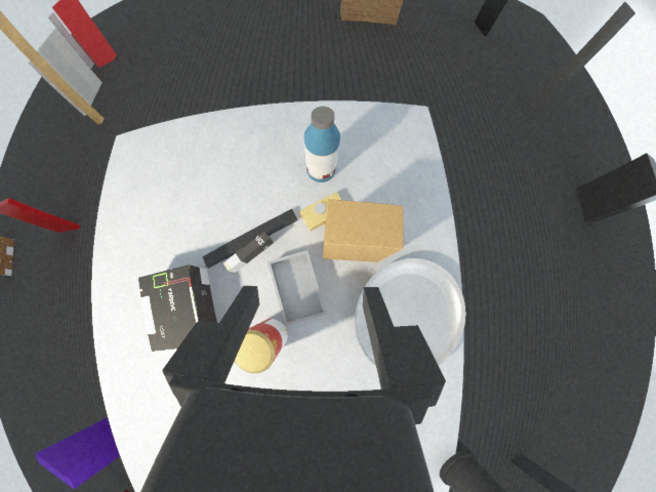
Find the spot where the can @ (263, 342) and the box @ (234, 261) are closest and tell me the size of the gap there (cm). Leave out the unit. 9.2
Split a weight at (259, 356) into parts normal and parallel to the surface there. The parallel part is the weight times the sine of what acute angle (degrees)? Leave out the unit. 0
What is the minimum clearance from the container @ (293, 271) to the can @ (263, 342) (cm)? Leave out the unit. 0.7
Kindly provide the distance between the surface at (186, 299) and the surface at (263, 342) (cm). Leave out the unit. 15.3
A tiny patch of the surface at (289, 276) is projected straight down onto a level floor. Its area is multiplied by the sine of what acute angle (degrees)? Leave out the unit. 90
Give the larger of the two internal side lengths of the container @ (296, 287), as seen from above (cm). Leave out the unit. 9.3
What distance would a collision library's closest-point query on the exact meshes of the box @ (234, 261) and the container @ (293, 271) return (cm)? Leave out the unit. 2.5
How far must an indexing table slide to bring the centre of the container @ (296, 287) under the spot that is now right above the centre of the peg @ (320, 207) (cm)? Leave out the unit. 13.2
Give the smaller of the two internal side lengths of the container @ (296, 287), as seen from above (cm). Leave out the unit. 5.6
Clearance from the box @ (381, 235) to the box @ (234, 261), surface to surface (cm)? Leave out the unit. 8.3
